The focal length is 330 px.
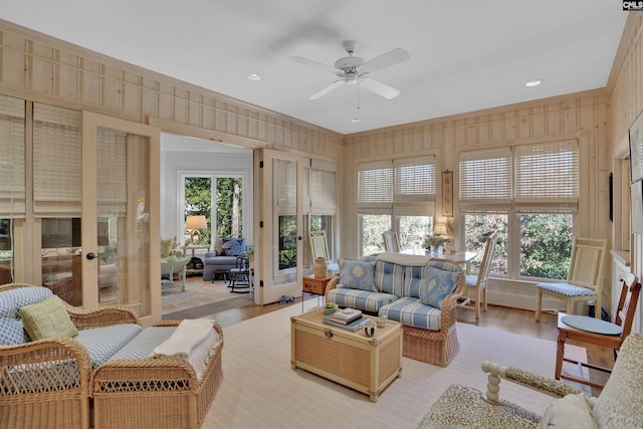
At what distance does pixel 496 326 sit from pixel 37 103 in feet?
17.4

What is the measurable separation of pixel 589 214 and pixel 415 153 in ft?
8.50

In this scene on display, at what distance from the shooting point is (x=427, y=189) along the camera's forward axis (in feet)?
18.5

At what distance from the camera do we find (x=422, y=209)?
569 centimetres

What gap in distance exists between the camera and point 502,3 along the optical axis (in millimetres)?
2422

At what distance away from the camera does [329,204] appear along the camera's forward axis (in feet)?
20.7

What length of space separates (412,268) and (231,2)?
2.90 metres

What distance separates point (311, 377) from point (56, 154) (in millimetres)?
3056

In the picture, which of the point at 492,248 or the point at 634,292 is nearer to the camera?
the point at 634,292

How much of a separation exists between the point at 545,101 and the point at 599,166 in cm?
109

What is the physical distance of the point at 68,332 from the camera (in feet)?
7.76

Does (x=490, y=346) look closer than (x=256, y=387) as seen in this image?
No

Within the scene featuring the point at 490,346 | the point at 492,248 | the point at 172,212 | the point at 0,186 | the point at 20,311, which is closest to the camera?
the point at 20,311

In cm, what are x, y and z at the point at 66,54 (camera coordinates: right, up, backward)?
(-239, 150, -307)

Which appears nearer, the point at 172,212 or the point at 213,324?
the point at 213,324

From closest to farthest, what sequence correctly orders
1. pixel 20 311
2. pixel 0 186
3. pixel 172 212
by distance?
1. pixel 20 311
2. pixel 0 186
3. pixel 172 212

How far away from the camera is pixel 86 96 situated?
127 inches

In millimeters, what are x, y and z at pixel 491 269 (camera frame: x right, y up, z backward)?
(2614, -848, -5031)

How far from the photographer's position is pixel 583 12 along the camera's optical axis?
251cm

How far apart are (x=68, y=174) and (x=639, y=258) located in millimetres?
4937

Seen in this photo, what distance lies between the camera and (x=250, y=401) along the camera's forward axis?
2398mm

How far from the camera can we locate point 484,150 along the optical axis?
5.06m

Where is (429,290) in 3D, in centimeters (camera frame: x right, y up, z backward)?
(103, -73, -313)
